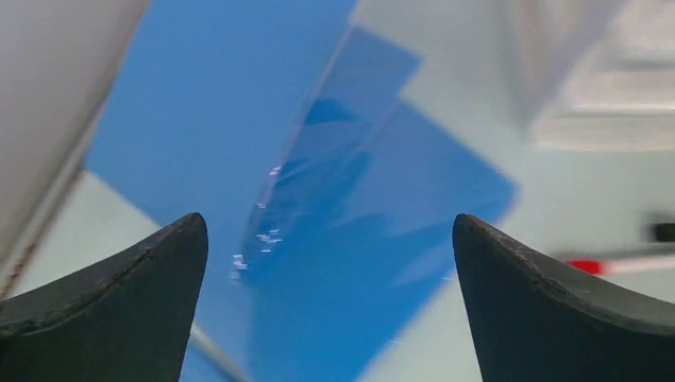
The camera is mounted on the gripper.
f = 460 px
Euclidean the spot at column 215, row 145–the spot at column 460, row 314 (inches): 7.9
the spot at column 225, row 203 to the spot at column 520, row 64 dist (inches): 10.0
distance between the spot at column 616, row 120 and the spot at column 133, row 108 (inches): 13.0
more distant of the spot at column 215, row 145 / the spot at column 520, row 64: spot at column 520, row 64
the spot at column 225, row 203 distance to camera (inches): 11.0
